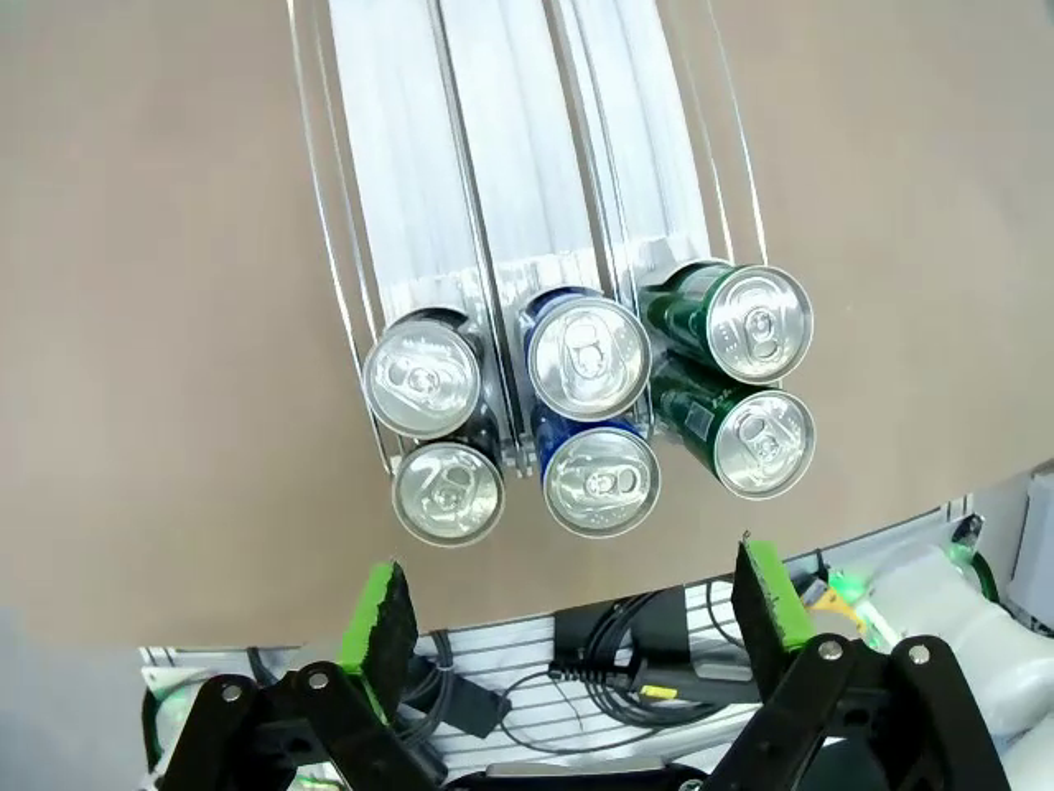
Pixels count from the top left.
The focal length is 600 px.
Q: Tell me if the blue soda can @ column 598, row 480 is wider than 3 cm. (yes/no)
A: Yes.
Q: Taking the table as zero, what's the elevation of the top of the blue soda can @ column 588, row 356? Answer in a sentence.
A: The top of the blue soda can @ column 588, row 356 is 14.4 cm above the table.
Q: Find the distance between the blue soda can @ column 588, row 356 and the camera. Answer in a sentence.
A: The distance between the lens and the blue soda can @ column 588, row 356 is 24.2 cm.
